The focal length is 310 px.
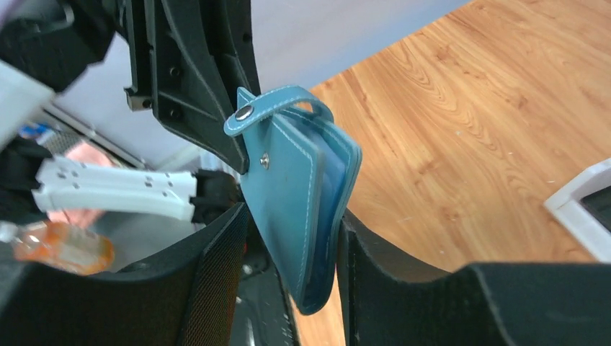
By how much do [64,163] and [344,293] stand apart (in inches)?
17.96

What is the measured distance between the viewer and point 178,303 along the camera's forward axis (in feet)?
0.217

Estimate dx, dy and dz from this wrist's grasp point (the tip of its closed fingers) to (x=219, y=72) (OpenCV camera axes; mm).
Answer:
(-48, -84, 52)

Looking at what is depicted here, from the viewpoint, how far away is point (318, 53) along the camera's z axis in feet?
2.273

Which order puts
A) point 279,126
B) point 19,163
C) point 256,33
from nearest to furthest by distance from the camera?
1. point 279,126
2. point 19,163
3. point 256,33

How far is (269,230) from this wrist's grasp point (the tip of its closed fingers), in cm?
1.5

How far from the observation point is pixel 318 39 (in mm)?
667

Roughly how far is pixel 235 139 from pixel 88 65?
0.176 m

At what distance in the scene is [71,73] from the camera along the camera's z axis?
265 millimetres

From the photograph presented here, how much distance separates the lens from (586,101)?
1.475ft

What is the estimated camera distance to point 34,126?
0.614 m

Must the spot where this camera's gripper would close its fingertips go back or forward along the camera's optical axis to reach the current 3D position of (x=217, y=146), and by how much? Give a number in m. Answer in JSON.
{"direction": "forward", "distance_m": 0.048}

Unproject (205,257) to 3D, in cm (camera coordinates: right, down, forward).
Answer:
(-2.7, 2.4, 8.5)

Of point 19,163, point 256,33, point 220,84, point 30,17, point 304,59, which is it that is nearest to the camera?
point 220,84

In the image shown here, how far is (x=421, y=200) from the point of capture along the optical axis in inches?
18.77

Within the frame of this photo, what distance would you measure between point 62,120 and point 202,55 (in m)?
0.645

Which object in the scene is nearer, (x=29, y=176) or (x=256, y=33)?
(x=29, y=176)

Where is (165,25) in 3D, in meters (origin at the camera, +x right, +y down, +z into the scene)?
(-0.081, -0.086, 0.182)

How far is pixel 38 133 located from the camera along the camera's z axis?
62.1cm

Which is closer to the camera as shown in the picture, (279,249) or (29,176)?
(279,249)

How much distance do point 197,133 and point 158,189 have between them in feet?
0.930

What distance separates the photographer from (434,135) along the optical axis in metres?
0.526

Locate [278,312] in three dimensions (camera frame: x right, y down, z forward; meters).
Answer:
(-0.038, 0.219, 0.479)

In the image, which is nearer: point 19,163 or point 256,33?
point 19,163

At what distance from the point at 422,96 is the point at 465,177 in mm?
186

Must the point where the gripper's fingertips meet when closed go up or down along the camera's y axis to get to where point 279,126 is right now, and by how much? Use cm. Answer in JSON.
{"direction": "up", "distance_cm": 3.8}

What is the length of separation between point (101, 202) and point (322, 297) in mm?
411
